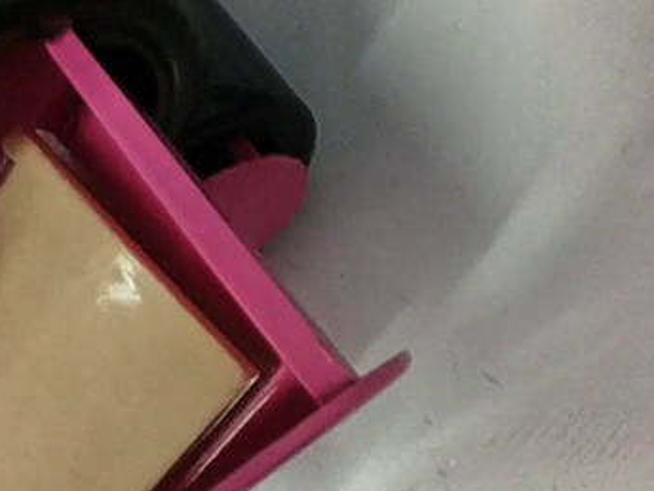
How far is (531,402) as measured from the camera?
0.520ft

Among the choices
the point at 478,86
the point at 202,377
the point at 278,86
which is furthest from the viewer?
the point at 478,86

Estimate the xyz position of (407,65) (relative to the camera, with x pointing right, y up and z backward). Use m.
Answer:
(0.023, 0.051, -0.179)

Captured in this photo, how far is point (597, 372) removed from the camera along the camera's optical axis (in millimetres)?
154

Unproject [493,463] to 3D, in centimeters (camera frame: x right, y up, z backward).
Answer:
(4.3, -5.6, -16.0)

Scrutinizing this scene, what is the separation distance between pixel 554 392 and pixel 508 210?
4.8 cm

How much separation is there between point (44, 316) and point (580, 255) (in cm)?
12.6

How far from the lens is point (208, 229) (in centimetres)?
8.3

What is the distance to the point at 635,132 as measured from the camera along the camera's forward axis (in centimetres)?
15.7

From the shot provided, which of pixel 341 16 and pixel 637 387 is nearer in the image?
pixel 637 387

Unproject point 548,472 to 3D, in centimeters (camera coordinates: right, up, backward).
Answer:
(5.7, -5.8, -15.5)

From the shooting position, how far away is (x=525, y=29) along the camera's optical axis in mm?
169

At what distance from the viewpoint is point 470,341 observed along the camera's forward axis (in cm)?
16.5

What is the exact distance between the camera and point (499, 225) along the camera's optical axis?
0.545ft

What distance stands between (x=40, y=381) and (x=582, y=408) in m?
0.126

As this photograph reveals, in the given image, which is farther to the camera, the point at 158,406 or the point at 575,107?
the point at 575,107

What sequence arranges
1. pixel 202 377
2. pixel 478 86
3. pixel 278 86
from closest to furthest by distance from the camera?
pixel 202 377, pixel 278 86, pixel 478 86

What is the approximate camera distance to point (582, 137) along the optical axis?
6.36 inches

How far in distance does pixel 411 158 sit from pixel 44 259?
10.3 centimetres

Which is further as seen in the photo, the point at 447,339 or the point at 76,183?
the point at 447,339

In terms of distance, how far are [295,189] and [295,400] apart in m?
0.077

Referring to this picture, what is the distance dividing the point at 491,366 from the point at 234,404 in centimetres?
8.8

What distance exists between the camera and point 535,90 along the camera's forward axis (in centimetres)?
16.7
